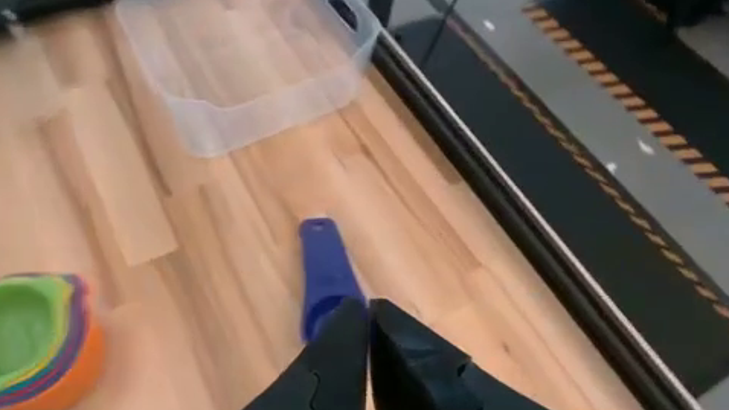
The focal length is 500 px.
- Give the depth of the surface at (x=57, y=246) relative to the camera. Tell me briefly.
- I'd say 0.37 m.
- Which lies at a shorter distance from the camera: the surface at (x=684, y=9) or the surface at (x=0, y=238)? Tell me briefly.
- The surface at (x=0, y=238) sits closer.
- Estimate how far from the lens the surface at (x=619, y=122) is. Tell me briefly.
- About 1.92 m from the camera.
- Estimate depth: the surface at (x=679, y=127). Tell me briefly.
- Its depth is about 1.96 m.
